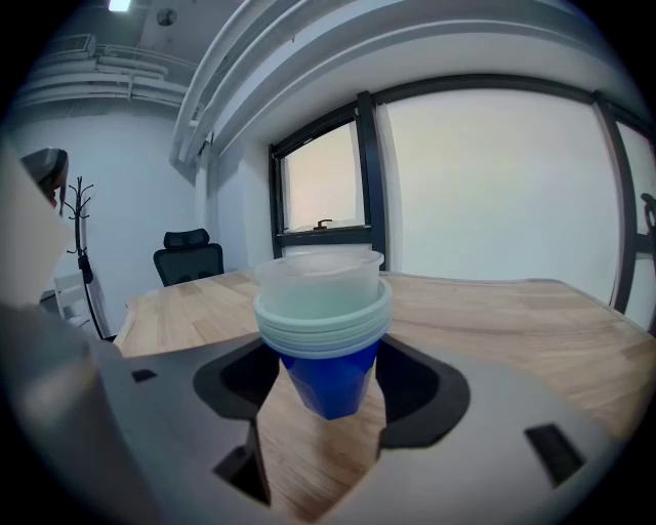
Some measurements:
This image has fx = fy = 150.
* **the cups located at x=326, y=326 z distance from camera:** 2.1 inches
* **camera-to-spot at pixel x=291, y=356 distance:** 2.3 inches
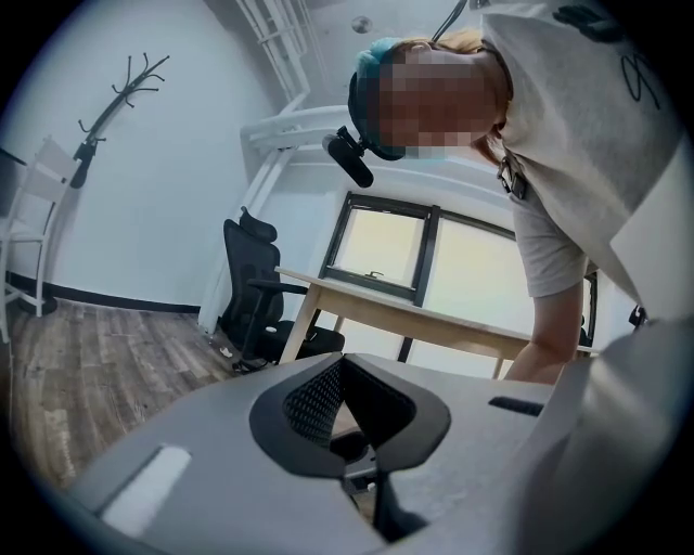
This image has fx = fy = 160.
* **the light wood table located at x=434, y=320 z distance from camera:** 16.3 inches
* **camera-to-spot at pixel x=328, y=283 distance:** 17.8 inches
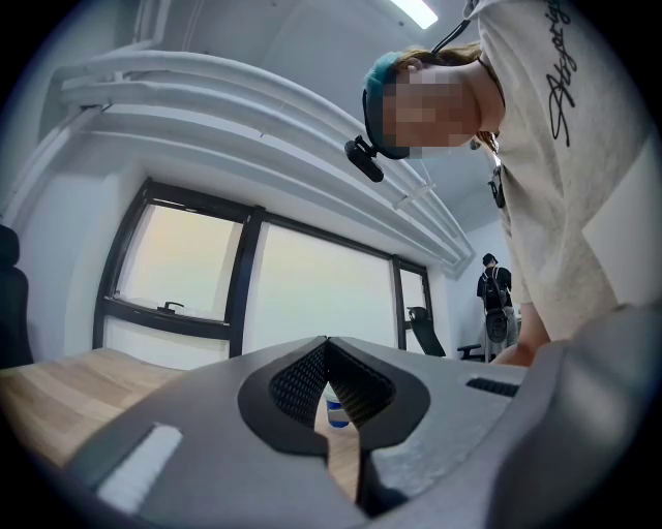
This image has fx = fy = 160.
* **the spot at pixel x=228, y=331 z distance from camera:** 31.3 inches
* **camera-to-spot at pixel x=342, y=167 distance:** 39.2 inches
